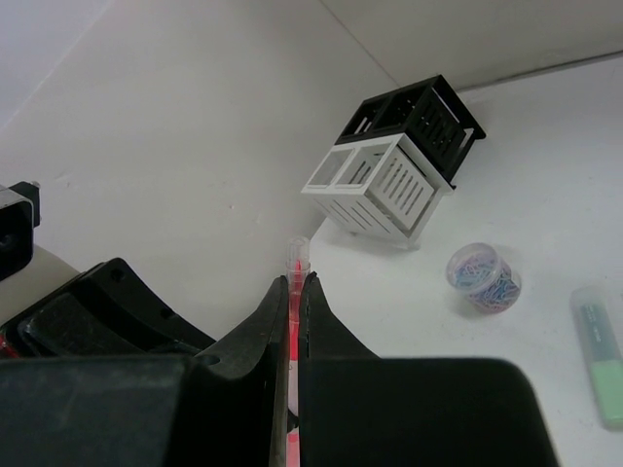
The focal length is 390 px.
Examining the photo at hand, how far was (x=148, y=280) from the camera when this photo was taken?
0.740 meters

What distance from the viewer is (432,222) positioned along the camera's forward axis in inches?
22.46

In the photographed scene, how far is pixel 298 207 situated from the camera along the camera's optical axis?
33.21 inches

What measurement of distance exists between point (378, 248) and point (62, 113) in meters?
0.582

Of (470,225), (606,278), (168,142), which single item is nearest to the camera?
(606,278)

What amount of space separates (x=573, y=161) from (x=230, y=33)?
0.629 meters

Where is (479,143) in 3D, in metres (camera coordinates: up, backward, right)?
(0.145, -0.598, 0.260)

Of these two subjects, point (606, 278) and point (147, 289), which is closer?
point (147, 289)

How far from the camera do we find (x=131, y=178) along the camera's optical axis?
0.704 m

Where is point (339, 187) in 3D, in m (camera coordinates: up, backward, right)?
(0.071, -0.562, 0.038)

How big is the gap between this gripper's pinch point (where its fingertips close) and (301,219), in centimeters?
70.4

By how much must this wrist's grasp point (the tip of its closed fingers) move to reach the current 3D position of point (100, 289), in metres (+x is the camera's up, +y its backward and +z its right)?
(-0.007, -0.036, -0.098)

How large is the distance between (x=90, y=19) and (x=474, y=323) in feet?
2.501

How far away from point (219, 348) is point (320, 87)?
0.823 meters

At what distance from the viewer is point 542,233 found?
42.4cm

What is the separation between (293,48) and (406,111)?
0.320 meters

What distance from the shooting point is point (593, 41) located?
0.530m

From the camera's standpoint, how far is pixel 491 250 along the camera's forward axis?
1.303 ft

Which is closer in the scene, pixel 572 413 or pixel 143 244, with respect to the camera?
pixel 572 413

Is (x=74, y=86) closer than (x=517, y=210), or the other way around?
(x=517, y=210)

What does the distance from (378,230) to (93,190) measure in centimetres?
50.6

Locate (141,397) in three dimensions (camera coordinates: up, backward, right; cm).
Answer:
(-1.3, -3.1, -1.4)

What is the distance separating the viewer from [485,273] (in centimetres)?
38.9

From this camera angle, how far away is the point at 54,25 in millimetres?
630

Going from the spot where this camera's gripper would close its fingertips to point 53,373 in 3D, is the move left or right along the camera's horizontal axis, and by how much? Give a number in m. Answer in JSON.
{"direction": "left", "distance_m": 0.017}

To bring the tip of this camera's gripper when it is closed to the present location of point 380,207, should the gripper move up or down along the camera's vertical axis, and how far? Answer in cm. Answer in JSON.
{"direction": "up", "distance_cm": 5.8}

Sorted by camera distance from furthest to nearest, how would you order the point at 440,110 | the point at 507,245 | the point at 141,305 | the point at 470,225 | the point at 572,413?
the point at 440,110
the point at 470,225
the point at 507,245
the point at 572,413
the point at 141,305
